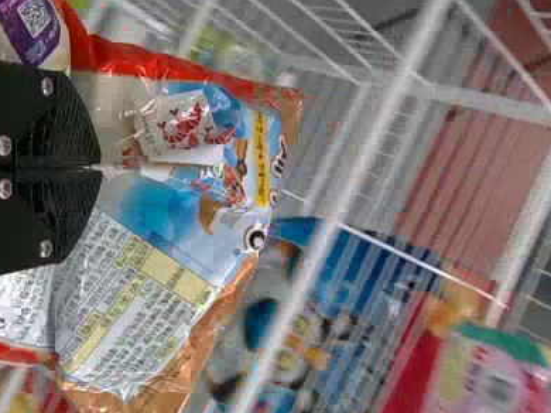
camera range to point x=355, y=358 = 20.1 in
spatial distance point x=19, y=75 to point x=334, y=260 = 16.9 in
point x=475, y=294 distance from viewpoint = 19.3 in
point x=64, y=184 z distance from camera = 5.9 in
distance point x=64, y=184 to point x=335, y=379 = 16.3 in
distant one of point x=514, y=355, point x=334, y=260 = point x=334, y=260
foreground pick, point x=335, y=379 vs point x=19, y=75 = point x=19, y=75
